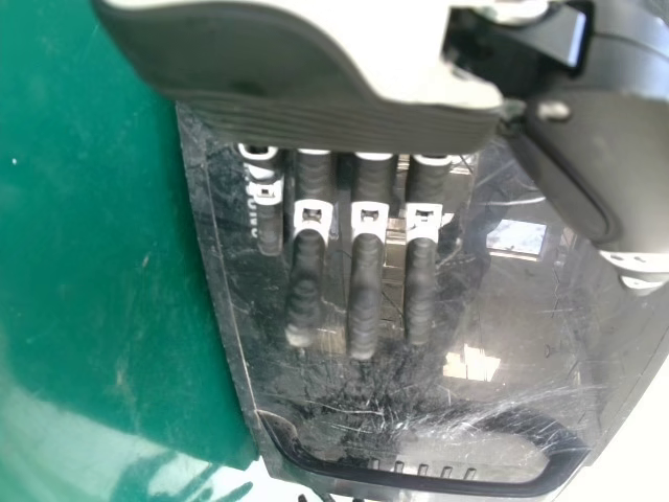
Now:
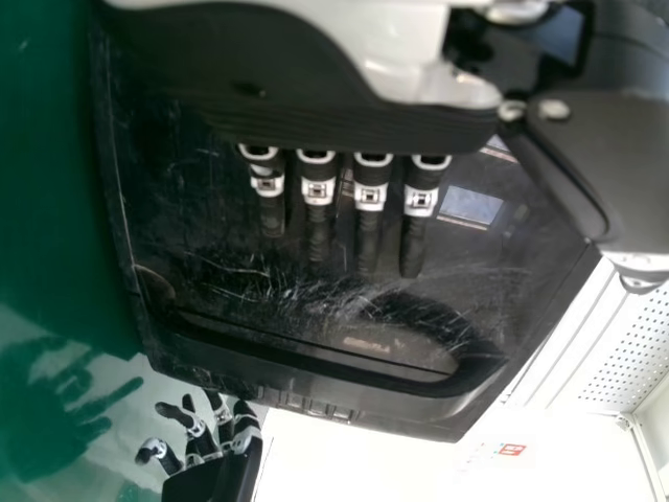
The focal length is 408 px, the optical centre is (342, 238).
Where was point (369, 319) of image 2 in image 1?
[471, 437]
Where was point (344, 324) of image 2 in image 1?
[449, 443]
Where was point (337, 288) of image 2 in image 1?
[442, 418]
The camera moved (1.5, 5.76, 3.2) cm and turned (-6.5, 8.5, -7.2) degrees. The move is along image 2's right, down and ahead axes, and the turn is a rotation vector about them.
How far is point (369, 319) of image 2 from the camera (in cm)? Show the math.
Match in image 1: (471, 437)
Lens distortion: too large to triangulate
Depth by eye: about 20.3 cm
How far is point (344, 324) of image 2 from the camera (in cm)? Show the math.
Match in image 1: (449, 443)
Lens distortion: too large to triangulate
Depth by eye: about 20.7 cm
